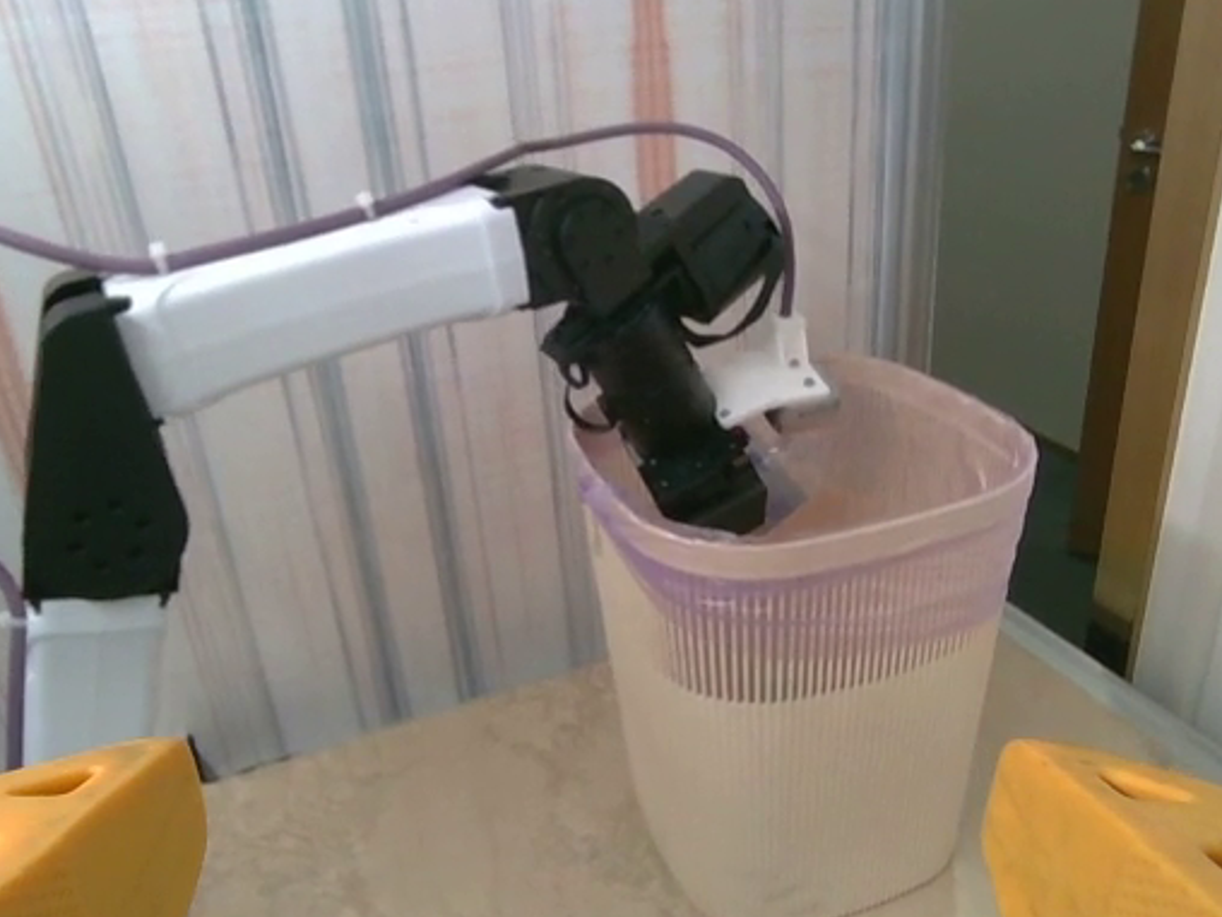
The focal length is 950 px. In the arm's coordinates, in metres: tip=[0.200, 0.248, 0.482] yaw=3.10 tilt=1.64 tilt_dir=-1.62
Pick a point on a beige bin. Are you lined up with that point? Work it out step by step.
Beige bin: at (802, 663)
Going straight down, the gripper lands: below the picture
Offset right in the picture ≈ 0.093 m
Offset up in the picture ≈ 0.342 m
Picture right, in the arm's axes = (cos(yaw), sin(yaw)) = (cos(3.10), sin(3.10)) = (-0.999, 0.042)
Picture up, in the arm's axes = (-sin(yaw), cos(yaw)) = (-0.042, -0.999)
Move = offset right × picture right + offset up × picture up = 0.093 × (-0.999, 0.042) + 0.342 × (-0.042, -0.999) = (-0.107, -0.338) m
New position = tip + move = (0.200, 0.248) + (-0.107, -0.338) = (0.093, -0.090) m
Length of the move = √((-0.107)² + (-0.338)²) = 0.355 m
Lined up (within 0.02 m)? 0.355 ≥ 0.02, so no
